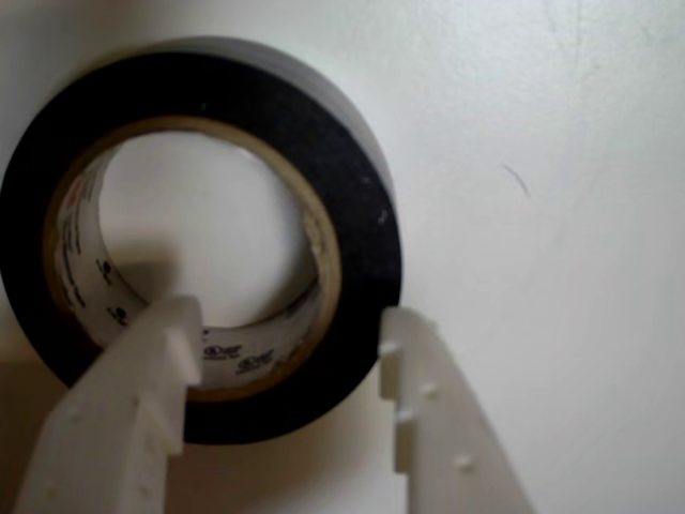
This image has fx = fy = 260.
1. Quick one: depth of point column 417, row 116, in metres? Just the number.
0.110
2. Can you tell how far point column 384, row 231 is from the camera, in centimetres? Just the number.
9.4
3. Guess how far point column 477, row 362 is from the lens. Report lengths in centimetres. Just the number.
14.0
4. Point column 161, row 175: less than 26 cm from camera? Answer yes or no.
yes
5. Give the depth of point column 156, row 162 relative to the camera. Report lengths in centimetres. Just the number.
11.4
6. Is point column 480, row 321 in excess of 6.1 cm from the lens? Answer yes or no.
yes
